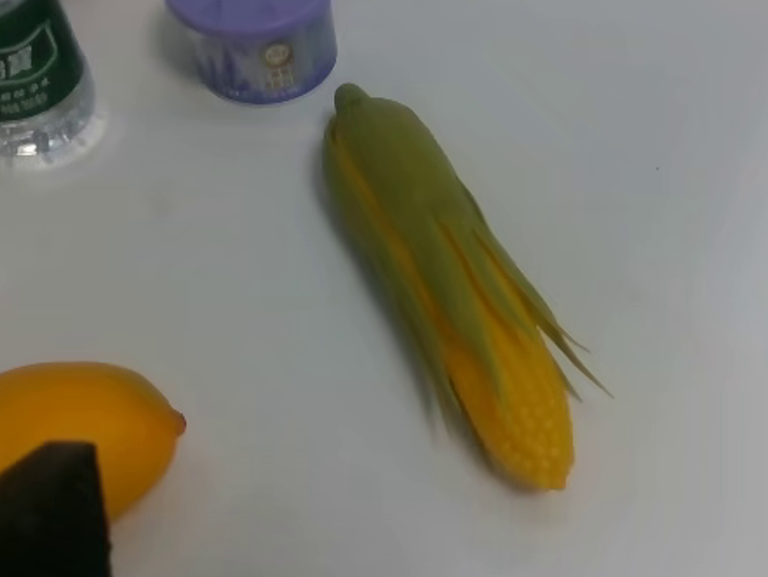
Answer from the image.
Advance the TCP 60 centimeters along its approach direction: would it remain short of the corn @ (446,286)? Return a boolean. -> False
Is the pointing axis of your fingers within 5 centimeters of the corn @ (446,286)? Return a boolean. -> False
